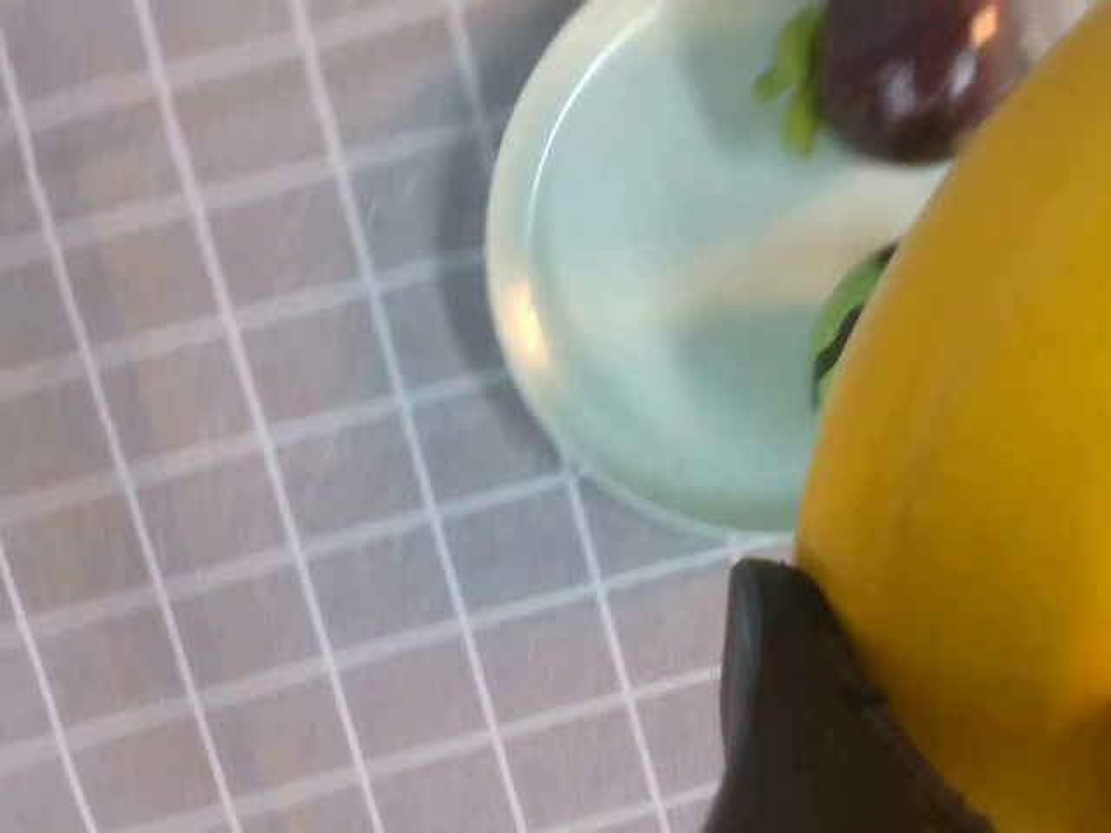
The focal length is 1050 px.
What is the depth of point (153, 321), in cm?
36.0
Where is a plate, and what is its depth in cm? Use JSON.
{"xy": [665, 252], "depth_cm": 34.7}
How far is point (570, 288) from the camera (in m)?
0.35
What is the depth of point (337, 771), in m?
0.37
